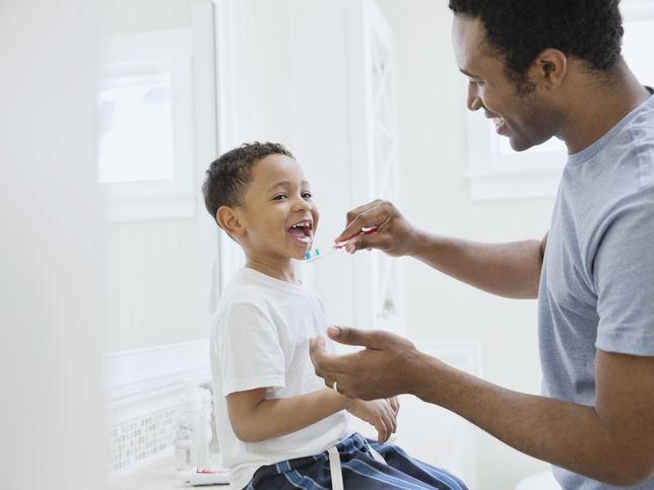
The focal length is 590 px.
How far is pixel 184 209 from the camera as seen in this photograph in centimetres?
167

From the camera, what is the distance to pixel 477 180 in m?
2.54

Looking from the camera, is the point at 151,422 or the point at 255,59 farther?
the point at 255,59

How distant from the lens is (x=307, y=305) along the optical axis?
1.27 m

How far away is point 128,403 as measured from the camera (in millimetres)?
1411

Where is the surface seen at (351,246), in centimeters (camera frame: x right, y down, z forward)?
(5, 0, 124)

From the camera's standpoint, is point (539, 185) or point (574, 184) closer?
point (574, 184)

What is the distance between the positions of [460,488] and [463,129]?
1.73 m

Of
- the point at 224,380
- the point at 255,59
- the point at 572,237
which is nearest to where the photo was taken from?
the point at 572,237

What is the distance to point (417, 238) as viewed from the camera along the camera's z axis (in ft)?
4.57

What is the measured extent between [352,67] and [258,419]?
4.68 feet

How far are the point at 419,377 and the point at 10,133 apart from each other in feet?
2.11

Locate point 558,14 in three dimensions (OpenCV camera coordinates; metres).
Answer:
(0.34, -0.34, 0.87)

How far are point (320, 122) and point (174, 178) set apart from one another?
69 cm

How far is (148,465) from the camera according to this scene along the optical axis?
148 centimetres

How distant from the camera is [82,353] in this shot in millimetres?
421

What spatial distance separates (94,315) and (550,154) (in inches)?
92.9

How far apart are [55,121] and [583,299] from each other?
2.55ft

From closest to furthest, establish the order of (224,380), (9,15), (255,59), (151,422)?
(9,15) → (224,380) → (151,422) → (255,59)

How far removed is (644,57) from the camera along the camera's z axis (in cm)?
246

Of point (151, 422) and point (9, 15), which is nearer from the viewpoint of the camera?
point (9, 15)

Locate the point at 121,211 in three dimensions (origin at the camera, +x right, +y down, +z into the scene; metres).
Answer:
(-0.49, -0.08, 1.42)

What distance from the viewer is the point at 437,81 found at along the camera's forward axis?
261cm
